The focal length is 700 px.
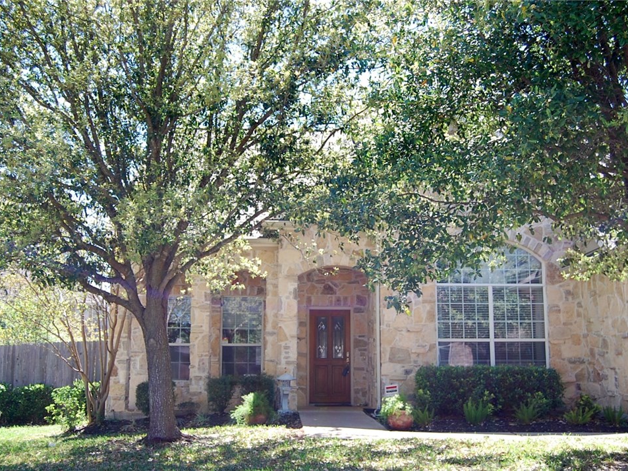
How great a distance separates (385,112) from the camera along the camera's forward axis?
8.51 meters

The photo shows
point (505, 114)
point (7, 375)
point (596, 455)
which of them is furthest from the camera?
point (7, 375)

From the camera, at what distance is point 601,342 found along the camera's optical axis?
13.1m

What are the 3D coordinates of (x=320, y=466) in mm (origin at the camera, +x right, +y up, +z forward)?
(78, -2737, 8273)

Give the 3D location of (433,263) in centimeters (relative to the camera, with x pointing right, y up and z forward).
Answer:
(134, -31, 784)

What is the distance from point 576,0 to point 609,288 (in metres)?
7.59

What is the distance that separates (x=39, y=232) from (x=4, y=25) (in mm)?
2916

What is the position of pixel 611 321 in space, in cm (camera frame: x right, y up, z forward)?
(547, -159, 1277)

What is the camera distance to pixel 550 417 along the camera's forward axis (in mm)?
12850

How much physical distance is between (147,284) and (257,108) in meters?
2.97

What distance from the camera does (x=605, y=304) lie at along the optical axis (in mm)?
13056

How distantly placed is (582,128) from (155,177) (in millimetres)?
5471

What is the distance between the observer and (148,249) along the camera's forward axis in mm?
8516

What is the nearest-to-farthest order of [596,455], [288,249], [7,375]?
[596,455]
[288,249]
[7,375]

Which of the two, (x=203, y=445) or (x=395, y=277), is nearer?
(x=395, y=277)

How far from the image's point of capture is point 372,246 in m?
13.9

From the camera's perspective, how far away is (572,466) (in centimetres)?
793

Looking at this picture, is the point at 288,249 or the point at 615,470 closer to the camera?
the point at 615,470

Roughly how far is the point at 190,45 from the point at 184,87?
0.69 m

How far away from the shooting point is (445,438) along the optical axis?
34.3 ft

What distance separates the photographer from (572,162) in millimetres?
7002

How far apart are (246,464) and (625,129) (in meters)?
5.68

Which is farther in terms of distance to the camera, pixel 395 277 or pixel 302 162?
pixel 302 162
